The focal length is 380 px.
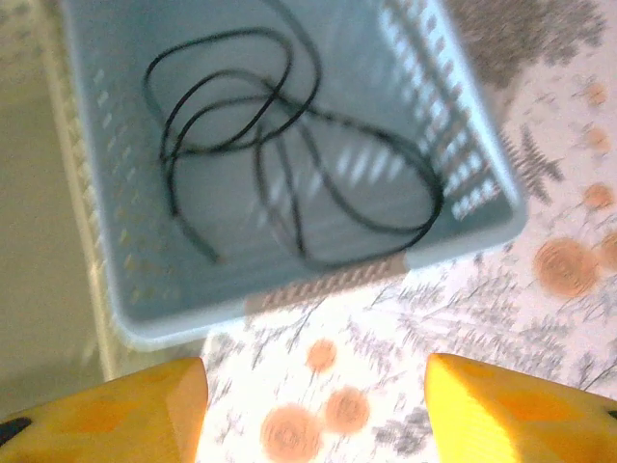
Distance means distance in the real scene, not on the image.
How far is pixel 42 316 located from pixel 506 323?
12.73 inches

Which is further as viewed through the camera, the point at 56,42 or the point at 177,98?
the point at 177,98

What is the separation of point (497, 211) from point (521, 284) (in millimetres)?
88

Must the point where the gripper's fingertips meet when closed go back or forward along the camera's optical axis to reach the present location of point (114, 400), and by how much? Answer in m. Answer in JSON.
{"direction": "back", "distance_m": 0.022}

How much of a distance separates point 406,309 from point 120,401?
21.0cm

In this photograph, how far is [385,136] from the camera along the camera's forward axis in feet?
0.899

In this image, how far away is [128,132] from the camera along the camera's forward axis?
9.61 inches

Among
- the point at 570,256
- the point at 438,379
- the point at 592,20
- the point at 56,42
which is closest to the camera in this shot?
the point at 438,379

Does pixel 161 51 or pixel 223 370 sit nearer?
pixel 223 370

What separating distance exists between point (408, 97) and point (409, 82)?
0.011 meters

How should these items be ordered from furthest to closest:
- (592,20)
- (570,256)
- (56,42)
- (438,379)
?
1. (592,20)
2. (570,256)
3. (56,42)
4. (438,379)

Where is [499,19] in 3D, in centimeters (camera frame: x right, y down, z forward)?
(14.6, -16.4, 28.8)

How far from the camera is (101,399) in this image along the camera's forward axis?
2.81 inches

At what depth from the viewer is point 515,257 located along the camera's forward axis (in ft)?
0.837

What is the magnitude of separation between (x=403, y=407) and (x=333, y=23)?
0.936 feet

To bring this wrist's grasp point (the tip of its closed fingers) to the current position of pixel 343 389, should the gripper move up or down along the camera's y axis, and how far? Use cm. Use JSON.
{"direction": "down", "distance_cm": 6.9}

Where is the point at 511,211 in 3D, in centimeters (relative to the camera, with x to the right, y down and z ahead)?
(9.6, -0.9, 18.0)

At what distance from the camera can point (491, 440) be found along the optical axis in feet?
0.204

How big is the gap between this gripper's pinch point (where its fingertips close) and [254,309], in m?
0.089

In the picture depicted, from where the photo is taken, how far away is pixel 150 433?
64mm

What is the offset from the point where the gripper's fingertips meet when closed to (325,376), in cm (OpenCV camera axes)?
(0.8, 6.1, 15.7)

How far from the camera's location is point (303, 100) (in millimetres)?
284

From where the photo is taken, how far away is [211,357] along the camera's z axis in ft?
0.846

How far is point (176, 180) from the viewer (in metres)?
0.277

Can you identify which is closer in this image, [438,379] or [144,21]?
[438,379]

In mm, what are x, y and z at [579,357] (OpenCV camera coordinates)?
(174, 82, 241)

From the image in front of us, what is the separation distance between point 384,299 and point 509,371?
0.590ft
